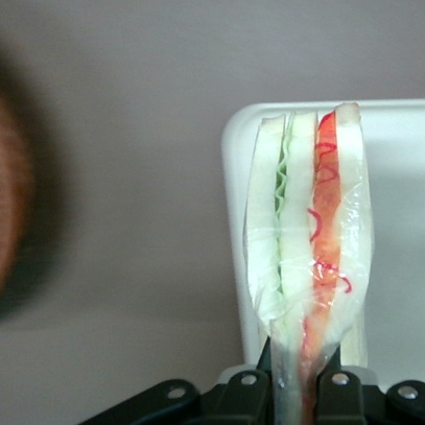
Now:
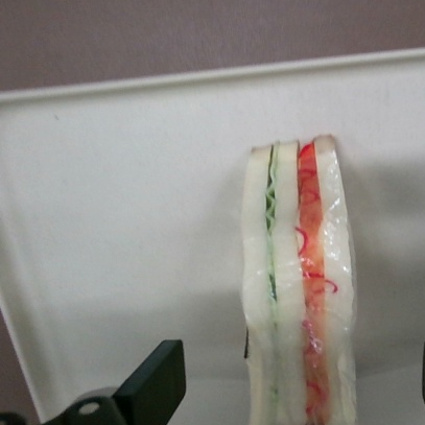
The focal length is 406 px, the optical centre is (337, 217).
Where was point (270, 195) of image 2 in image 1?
moved
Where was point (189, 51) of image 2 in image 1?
[399, 85]
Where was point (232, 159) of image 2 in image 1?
[414, 161]
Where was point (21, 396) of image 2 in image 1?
[231, 314]
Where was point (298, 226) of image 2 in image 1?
moved
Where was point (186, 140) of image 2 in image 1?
[385, 145]
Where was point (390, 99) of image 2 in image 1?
out of view
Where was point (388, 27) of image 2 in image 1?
out of view
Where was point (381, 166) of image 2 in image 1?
out of view
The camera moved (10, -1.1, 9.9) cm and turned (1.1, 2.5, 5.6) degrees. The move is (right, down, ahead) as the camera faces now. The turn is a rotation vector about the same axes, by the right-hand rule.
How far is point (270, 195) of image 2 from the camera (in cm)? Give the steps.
Match in image 1: it moved, so can't triangulate
Estimated depth ≈ 18.2 cm
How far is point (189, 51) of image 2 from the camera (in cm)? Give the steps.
Match in image 1: (399, 85)
Lens distortion: small
Without the rotation = (399, 85) rotated by (-1.1, -2.5, -5.6) degrees = (368, 90)
Parallax in x = 368 - 189 = 179 px
Pixels from centre = 368 - 337 = 31 px
Depth = (focal length * move right - pixels from centre * move ahead) / parallax = (406 * 10 - 31 * 9.9) / 179 = (4060 - 306.9) / 179 = 3753.1 / 179 = 21.0 cm
